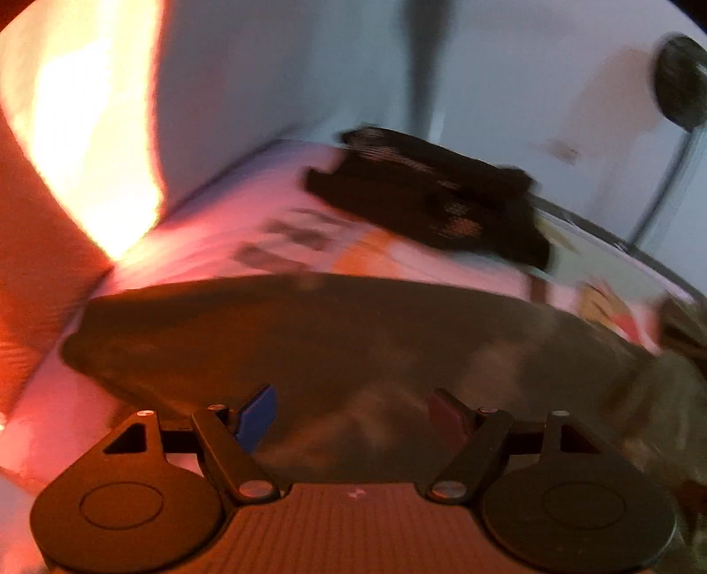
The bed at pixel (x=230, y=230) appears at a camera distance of 35 centimeters.
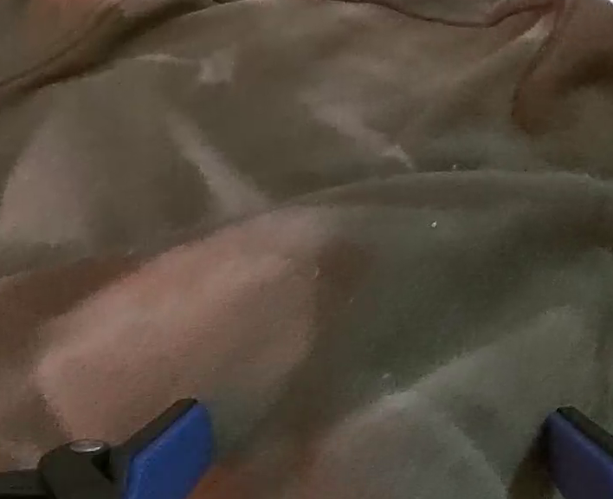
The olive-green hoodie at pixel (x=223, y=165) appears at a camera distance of 23 centimeters.
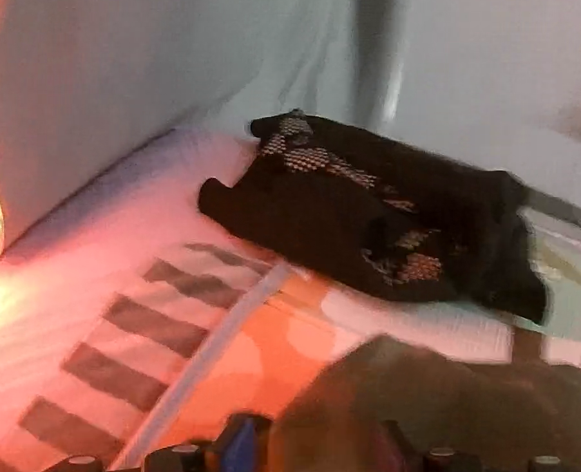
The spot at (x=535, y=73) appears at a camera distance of 112 centimeters.
